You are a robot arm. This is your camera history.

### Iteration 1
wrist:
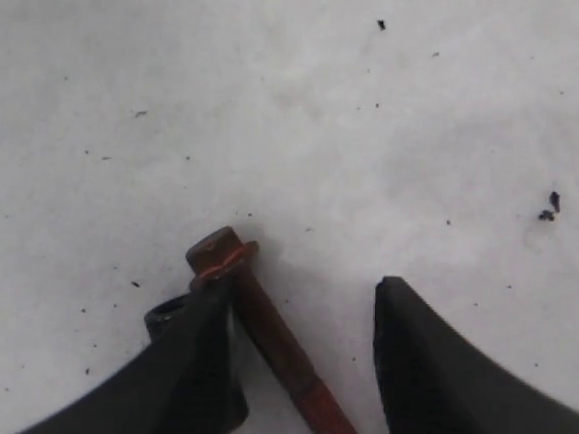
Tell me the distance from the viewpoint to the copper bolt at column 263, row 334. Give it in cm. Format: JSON {"value_cm": 13.4}
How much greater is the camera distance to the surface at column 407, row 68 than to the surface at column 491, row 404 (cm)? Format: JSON {"value_cm": 6.4}
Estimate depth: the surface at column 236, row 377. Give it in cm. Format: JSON {"value_cm": 14.1}

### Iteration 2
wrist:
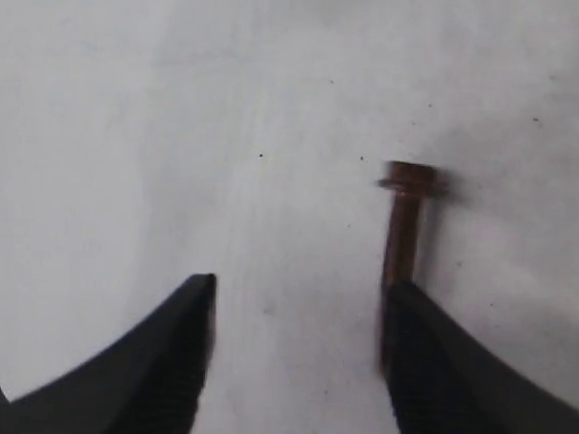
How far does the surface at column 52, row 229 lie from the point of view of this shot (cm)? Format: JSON {"value_cm": 38.8}
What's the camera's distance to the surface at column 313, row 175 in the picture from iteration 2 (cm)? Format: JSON {"value_cm": 19.9}
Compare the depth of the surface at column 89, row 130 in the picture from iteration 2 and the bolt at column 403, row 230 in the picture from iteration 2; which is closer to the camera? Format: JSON {"value": "bolt at column 403, row 230 in the picture from iteration 2"}
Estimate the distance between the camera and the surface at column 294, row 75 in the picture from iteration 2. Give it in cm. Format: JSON {"value_cm": 20.2}
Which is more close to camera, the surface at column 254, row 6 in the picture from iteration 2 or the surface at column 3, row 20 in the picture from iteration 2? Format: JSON {"value": "surface at column 254, row 6 in the picture from iteration 2"}
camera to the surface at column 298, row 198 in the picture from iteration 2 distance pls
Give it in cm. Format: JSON {"value_cm": 20.7}
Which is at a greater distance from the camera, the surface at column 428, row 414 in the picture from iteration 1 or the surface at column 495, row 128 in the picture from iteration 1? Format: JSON {"value": "surface at column 495, row 128 in the picture from iteration 1"}
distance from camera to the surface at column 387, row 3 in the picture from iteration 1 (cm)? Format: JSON {"value_cm": 13.3}
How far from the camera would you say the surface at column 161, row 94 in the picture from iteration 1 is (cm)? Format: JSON {"value_cm": 13.6}
